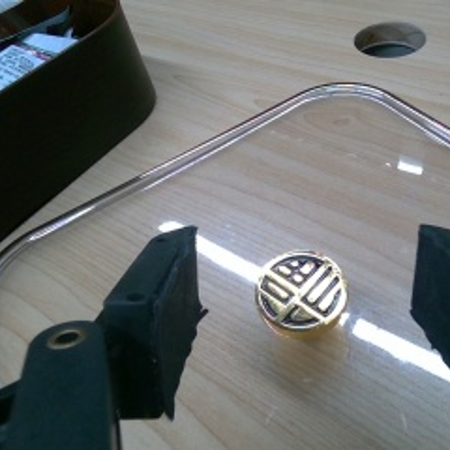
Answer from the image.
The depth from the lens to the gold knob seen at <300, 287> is 14.4 cm.
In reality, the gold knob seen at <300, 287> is 3.1 cm wide.
